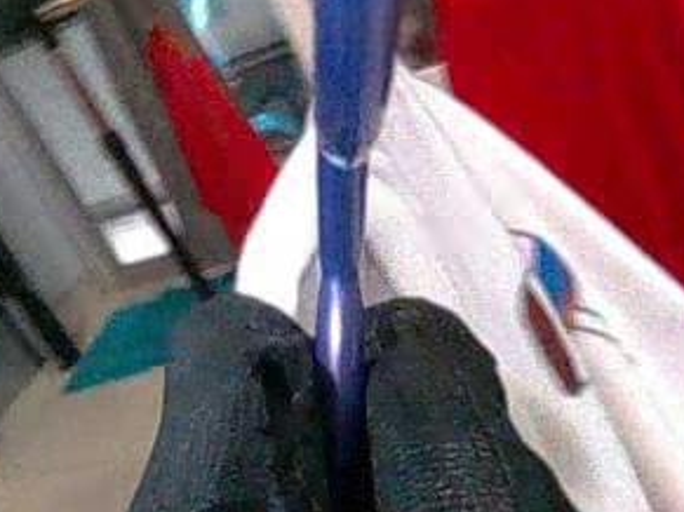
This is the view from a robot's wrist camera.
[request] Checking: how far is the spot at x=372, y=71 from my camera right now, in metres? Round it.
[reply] 0.08
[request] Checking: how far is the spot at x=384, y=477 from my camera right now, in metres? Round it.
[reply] 0.07
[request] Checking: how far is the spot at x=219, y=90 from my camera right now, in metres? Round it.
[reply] 0.94
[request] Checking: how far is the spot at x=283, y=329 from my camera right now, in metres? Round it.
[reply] 0.09
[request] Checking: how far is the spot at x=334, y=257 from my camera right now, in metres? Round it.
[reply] 0.08
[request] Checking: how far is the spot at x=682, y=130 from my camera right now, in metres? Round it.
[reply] 0.77
